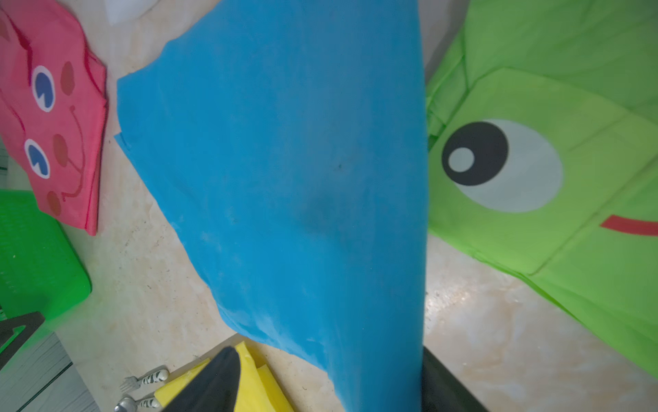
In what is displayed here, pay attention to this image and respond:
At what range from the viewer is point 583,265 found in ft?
0.366

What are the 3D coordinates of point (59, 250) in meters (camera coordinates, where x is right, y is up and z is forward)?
(-0.452, -0.052, 0.392)

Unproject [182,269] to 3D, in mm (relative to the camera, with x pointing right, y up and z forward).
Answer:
(-180, -62, 292)

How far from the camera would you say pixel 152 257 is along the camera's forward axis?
1.036 ft

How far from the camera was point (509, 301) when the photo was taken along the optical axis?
0.144 m

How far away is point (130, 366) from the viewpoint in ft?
1.486

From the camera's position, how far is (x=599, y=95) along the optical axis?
9.6 centimetres

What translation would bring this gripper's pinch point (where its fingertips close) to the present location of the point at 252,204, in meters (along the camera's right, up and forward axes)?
(-0.057, 0.060, 0.084)

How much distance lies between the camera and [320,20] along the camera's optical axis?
12.9 centimetres

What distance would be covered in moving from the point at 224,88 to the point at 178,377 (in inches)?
16.50

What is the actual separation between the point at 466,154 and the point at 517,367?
137 millimetres

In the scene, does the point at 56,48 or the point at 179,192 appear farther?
the point at 56,48

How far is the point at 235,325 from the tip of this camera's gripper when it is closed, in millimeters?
180

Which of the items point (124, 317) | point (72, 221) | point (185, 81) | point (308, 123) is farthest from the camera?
point (124, 317)

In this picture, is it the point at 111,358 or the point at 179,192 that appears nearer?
the point at 179,192

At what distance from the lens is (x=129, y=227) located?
12.71 inches

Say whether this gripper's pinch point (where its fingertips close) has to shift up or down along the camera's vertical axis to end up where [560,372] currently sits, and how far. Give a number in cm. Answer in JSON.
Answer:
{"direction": "down", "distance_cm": 3.9}

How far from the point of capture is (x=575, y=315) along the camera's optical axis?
0.391 feet

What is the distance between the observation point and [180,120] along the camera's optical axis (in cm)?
19.1

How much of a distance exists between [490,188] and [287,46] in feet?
0.451

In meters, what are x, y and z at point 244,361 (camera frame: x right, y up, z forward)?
(-0.087, -0.145, 0.250)

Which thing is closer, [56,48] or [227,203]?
[227,203]

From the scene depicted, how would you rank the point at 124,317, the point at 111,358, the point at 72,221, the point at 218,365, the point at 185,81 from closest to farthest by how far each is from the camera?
the point at 218,365 < the point at 185,81 < the point at 72,221 < the point at 124,317 < the point at 111,358

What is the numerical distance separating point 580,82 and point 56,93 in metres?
0.468

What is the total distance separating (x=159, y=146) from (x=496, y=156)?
0.854 ft

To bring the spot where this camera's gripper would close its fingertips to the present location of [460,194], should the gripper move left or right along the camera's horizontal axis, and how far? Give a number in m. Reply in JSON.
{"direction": "right", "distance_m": 0.075}

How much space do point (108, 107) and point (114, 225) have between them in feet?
0.528
